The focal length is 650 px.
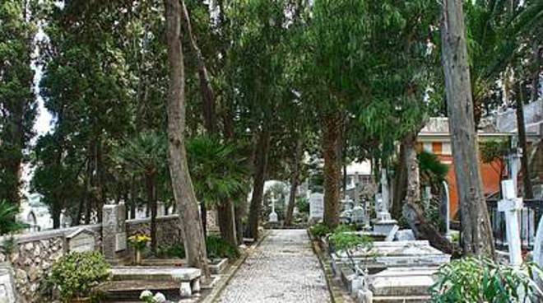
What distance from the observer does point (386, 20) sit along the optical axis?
13406mm

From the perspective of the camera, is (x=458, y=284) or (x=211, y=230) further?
(x=211, y=230)

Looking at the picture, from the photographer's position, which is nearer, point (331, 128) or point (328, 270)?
point (328, 270)

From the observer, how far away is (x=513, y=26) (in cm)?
1423

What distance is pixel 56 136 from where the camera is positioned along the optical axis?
22422 mm

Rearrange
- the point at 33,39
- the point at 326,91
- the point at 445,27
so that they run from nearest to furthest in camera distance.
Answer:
the point at 445,27 → the point at 326,91 → the point at 33,39

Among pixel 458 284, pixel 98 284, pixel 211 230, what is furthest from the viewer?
pixel 211 230

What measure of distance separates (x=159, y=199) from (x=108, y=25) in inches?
222

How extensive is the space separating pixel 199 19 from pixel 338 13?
5.54 metres

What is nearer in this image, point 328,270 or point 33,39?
point 328,270

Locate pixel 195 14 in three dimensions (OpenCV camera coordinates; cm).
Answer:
(-212, -381, 1802)

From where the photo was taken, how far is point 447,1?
339 inches

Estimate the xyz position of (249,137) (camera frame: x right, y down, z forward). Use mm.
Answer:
(-843, -556, 25031)

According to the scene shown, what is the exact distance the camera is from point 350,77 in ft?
49.4

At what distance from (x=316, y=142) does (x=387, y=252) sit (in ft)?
80.8

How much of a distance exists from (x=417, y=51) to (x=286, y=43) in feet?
12.6

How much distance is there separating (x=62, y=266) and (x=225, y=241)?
839 cm

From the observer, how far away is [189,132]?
85.0ft

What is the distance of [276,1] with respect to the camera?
55.2 ft

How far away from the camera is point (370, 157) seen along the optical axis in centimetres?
2875

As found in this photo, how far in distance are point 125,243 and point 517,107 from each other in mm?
13503

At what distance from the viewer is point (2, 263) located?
28.9 ft

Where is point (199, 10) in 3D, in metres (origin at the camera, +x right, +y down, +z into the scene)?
(-2.00, -3.93, 18.03)
